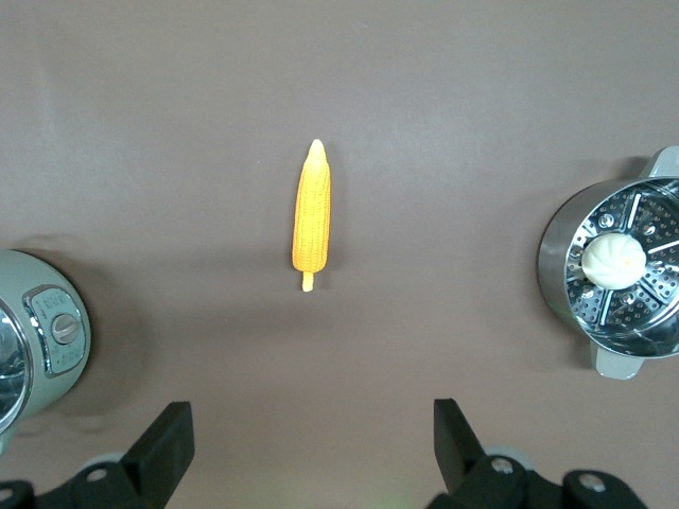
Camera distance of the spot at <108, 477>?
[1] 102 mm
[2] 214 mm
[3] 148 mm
1
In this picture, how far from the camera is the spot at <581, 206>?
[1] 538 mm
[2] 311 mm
1
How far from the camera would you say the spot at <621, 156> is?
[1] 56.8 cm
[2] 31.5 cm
1
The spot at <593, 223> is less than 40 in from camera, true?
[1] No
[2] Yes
2
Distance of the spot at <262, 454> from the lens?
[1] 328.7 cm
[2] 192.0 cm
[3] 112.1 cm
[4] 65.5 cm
4
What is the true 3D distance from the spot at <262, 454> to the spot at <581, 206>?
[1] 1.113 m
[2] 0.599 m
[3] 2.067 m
2
